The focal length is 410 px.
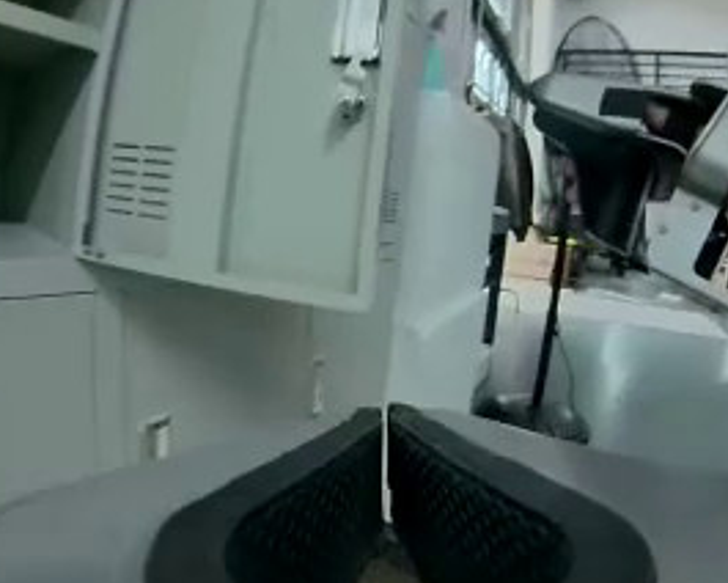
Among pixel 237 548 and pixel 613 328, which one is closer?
pixel 237 548

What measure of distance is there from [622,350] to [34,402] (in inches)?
117.15

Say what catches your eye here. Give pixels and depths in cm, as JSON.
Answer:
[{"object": "open door", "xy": [262, 61], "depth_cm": 27.7}]

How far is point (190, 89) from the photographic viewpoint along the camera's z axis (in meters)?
0.290

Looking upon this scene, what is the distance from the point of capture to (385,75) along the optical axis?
25.7cm

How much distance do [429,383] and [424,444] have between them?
0.894 meters

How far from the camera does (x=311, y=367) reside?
0.651 meters

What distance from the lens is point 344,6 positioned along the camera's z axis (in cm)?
25.4

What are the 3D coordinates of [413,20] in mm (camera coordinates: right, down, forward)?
(98, -525, 696)

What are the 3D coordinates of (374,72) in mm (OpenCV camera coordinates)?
(7, -150, 260)

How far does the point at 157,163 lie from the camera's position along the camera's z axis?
1.093ft

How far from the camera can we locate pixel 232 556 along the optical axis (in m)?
0.063

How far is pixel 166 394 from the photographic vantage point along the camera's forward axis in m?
0.426

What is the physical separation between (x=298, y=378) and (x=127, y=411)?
0.893 feet

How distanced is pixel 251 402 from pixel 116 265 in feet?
0.905

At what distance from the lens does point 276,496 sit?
0.076m

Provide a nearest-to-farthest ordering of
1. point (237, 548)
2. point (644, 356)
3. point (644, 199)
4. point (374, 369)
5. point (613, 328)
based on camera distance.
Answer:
point (237, 548) → point (644, 199) → point (374, 369) → point (644, 356) → point (613, 328)

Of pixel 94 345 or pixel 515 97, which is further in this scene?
pixel 515 97
